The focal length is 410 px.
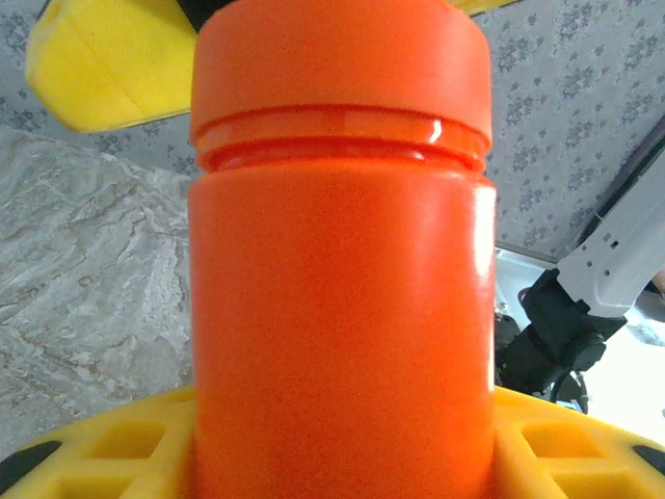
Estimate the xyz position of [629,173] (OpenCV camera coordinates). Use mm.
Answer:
(506, -134, 700)

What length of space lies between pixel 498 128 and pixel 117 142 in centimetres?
59.5

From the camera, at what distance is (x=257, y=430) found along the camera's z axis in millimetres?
54

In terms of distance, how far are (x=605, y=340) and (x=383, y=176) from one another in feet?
1.49

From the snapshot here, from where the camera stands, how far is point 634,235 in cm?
35.5

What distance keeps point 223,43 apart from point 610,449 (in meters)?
0.08

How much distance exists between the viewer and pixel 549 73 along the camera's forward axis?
59.4cm

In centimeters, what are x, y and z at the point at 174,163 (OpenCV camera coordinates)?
(-26.2, -13.8, 65.2)

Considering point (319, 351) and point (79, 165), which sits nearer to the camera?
point (319, 351)

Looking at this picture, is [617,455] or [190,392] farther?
[190,392]

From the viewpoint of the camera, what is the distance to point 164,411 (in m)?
0.07

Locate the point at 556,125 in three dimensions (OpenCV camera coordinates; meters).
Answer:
(0.349, -0.199, 0.644)

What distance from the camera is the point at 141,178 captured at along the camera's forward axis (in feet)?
1.78

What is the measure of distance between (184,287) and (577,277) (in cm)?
40.1

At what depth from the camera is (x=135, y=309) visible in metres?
0.39

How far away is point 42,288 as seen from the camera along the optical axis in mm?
370

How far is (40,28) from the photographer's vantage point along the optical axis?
0.349 ft

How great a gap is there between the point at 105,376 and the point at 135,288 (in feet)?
0.33

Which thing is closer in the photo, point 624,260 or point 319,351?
point 319,351

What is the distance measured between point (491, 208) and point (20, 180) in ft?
1.84

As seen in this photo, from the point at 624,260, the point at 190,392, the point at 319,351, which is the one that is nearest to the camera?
the point at 319,351

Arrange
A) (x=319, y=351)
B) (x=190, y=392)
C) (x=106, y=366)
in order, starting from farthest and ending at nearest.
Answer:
(x=106, y=366) → (x=190, y=392) → (x=319, y=351)

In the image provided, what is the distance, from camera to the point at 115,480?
5.5 centimetres
